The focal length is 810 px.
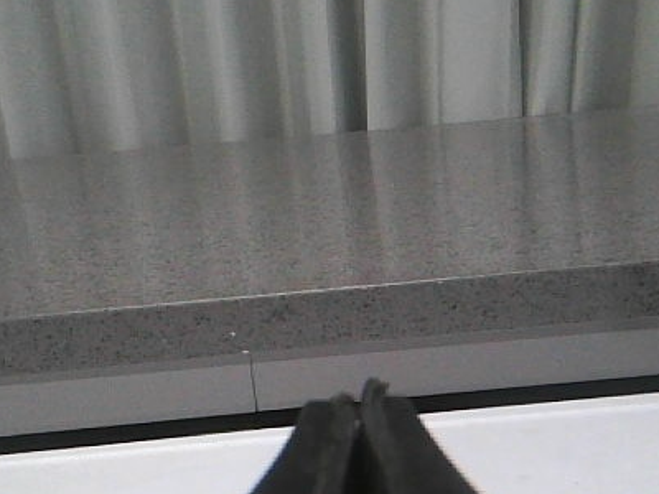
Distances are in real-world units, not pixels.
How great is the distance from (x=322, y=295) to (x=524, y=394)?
15.6 centimetres

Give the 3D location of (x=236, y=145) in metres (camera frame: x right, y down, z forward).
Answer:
(-0.126, -0.137, 1.104)

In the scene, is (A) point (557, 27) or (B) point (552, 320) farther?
(A) point (557, 27)

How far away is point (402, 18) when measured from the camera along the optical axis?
110.4 cm

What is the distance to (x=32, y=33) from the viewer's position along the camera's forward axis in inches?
44.16

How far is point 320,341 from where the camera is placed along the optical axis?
52.2cm

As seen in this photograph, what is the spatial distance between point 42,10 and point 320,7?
37.8cm

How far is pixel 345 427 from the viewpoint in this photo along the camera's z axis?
110 mm

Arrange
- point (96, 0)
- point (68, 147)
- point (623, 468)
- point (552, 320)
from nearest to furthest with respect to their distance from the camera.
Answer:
point (623, 468)
point (552, 320)
point (96, 0)
point (68, 147)

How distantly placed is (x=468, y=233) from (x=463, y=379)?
0.123 meters

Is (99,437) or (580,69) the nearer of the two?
(99,437)

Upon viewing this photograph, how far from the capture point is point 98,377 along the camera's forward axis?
0.531 metres

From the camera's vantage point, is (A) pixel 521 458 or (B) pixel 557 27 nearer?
(A) pixel 521 458

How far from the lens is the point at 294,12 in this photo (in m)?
1.106

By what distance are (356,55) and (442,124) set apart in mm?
153

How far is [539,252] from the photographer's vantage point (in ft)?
1.781

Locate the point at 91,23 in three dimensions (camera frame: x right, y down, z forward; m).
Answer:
(-0.317, -0.297, 1.101)

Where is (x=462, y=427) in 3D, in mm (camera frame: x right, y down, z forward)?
(87, 118, 523)

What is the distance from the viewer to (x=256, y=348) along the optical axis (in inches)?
20.59

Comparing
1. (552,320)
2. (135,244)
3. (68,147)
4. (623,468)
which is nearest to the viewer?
(623,468)

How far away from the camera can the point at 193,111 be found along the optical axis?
1.158 meters

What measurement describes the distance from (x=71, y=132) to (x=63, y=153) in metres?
0.033

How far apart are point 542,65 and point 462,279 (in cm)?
68.4
